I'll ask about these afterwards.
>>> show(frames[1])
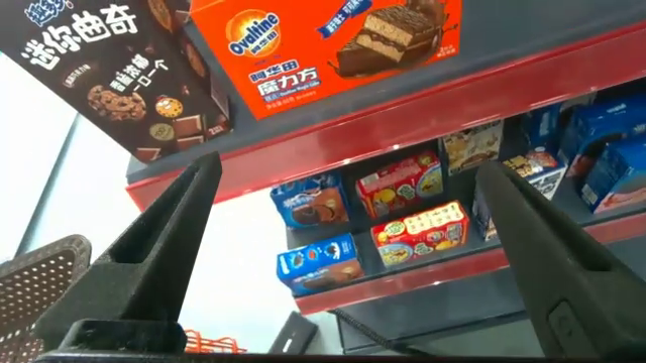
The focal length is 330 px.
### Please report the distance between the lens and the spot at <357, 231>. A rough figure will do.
Close to 65 cm.

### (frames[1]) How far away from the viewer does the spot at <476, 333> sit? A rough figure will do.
90 cm from the camera.

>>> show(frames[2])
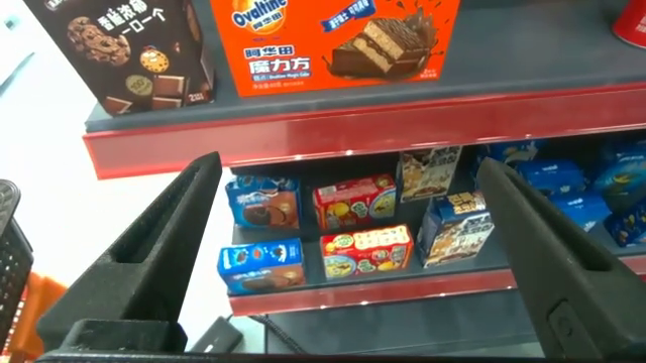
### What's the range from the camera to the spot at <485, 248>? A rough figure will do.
60 cm, roughly.

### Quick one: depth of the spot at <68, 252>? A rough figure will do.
It's 126 cm away.

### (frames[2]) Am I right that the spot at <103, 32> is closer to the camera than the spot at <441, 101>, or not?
yes

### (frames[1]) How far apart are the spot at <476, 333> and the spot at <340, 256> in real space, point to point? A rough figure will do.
Around 61 cm, point to point.

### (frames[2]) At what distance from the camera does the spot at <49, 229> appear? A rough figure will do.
I'd say 132 cm.

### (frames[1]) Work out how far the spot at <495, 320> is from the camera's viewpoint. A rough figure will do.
The depth is 88 cm.

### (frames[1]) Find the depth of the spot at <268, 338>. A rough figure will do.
Roughly 108 cm from the viewpoint.

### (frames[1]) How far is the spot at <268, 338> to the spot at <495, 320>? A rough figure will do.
I get 68 cm.

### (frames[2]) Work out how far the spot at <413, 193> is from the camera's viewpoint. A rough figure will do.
The camera is 67 cm from the spot at <413, 193>.

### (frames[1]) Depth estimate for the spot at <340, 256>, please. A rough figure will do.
Roughly 53 cm.

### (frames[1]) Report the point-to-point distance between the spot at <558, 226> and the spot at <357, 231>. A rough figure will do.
It's about 56 cm.

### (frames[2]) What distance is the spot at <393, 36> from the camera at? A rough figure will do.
Its depth is about 25 cm.

